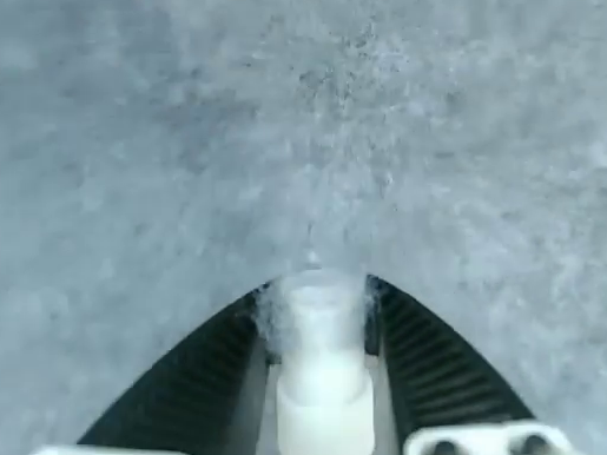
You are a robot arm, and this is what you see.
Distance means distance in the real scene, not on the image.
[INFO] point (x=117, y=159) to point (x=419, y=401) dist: 9.1 centimeters
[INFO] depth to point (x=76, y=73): 12.4 centimeters
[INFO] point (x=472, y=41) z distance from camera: 11.2 centimeters
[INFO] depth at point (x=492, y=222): 13.2 centimeters
